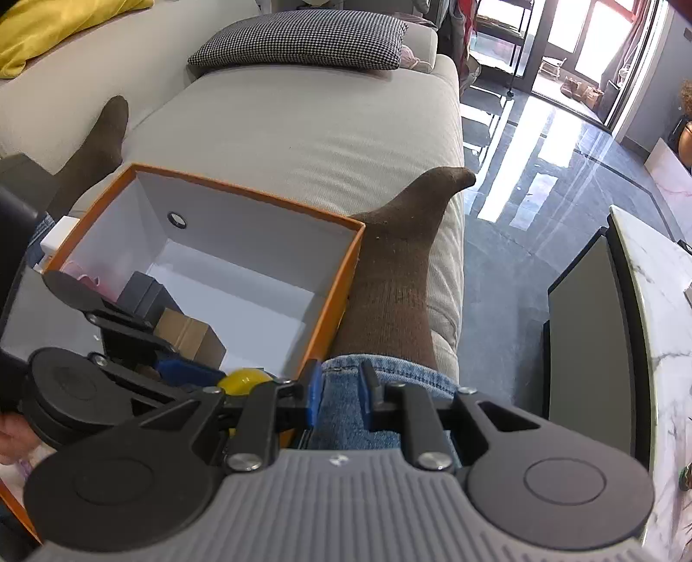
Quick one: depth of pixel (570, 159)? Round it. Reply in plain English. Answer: From the lens, pixel (570, 159) is about 136 cm away.
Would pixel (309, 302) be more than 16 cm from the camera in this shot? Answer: yep
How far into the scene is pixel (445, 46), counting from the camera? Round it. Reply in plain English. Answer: The z-distance from the camera to pixel (445, 46) is 104 cm.
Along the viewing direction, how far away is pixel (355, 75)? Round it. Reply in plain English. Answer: Pixel (355, 75) appears at a camera distance of 59 cm.
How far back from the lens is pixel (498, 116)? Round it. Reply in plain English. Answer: Pixel (498, 116) has a depth from the camera of 152 cm.
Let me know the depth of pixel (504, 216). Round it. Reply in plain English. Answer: The camera sees pixel (504, 216) at a depth of 105 cm.
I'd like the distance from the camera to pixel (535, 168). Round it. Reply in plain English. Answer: Measured from the camera, pixel (535, 168) is 126 cm away.
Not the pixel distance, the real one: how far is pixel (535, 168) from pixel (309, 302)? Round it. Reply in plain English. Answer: The direct distance between pixel (535, 168) and pixel (309, 302) works out to 149 cm.
